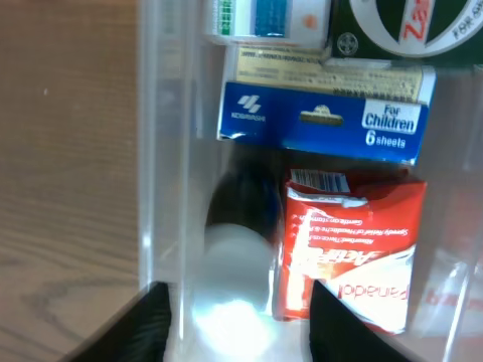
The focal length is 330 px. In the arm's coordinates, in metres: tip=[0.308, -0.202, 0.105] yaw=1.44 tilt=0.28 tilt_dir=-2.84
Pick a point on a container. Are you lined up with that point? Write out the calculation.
Container: at (480, 295)
Where the gripper would land: (252, 199)
Offset right in the picture ≈ 0.142 m
Offset up in the picture ≈ -0.054 m
Picture right, in the arm's axes = (cos(yaw), sin(yaw)) = (cos(1.44), sin(1.44)) = (0.130, 0.991)
Picture up, in the arm's axes = (-sin(yaw), cos(yaw)) = (-0.991, 0.130)
Move = offset right × picture right + offset up × picture up = 0.142 × (0.130, 0.991) + (-0.054) × (-0.991, 0.130) = (0.072, 0.134) m
Goal = tip + move = (0.308, -0.202) + (0.072, 0.134) = (0.380, -0.068) m
Length of the move = √(0.072² + 0.134²) = 0.152 m
Lined up (within 0.02 m)? 0.152 ≥ 0.02, so no
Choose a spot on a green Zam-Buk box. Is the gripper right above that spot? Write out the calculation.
Green Zam-Buk box: at (435, 33)
Where the gripper would land: (252, 199)
Offset right in the picture ≈ 0.073 m
Offset up in the picture ≈ 0.084 m
Picture right, in the arm's axes = (cos(yaw), sin(yaw)) = (cos(1.44), sin(1.44)) = (0.130, 0.991)
Picture up, in the arm's axes = (-sin(yaw), cos(yaw)) = (-0.991, 0.130)
Move = offset right × picture right + offset up × picture up = 0.073 × (0.130, 0.991) + 0.084 × (-0.991, 0.130) = (-0.074, 0.083) m
Goal = tip + move = (0.308, -0.202) + (-0.074, 0.083) = (0.234, -0.119) m
Length of the move = √((-0.074)² + 0.083²) = 0.111 m
Lined up (within 0.02 m)? 0.111 ≥ 0.02, so no
